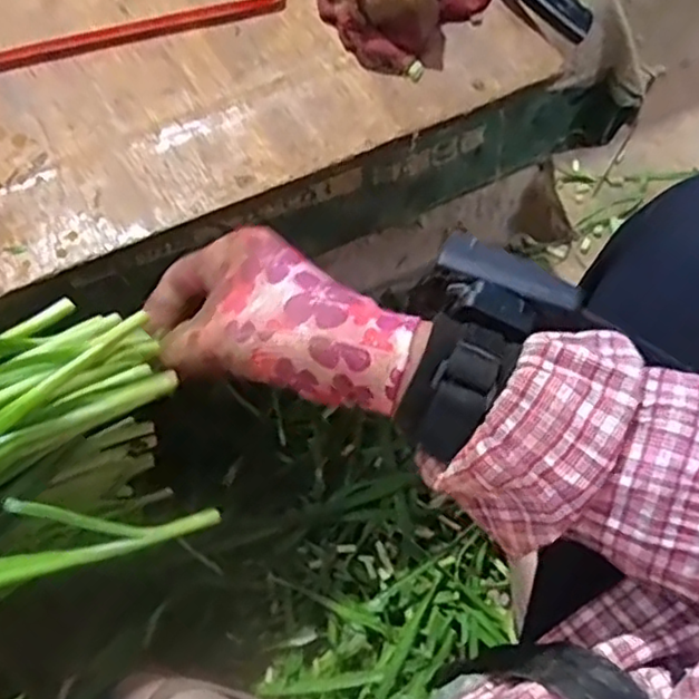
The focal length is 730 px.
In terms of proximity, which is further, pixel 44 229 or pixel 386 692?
pixel 386 692

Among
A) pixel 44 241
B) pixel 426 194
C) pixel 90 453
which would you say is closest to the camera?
pixel 90 453

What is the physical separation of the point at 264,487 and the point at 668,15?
865 millimetres

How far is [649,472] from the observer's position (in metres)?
0.302

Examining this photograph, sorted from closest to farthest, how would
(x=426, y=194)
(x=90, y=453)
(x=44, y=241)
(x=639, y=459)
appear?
(x=639, y=459)
(x=90, y=453)
(x=44, y=241)
(x=426, y=194)

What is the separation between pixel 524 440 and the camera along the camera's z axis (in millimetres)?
308

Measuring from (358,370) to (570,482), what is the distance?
102 mm

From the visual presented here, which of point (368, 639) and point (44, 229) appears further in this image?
point (368, 639)

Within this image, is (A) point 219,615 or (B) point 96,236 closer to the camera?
(B) point 96,236

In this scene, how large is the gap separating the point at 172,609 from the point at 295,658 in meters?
0.129

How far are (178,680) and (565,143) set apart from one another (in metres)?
0.610

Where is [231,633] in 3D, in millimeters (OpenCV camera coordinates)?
(-116, 279, 693)

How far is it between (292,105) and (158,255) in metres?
0.163

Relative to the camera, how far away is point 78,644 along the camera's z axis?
673 millimetres

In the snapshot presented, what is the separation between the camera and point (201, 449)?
71.5cm

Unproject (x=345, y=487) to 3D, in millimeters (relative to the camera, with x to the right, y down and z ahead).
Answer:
(-5, 137, 712)

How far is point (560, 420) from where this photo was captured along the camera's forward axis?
30.3 centimetres

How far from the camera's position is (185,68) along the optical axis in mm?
505

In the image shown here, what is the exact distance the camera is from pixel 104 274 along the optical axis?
0.553 metres

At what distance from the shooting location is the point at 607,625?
15.45 inches

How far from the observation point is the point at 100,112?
48.6cm

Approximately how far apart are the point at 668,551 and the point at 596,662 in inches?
2.60

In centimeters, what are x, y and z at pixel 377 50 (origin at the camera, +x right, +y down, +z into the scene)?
(1.8, -19.9, 50.8)
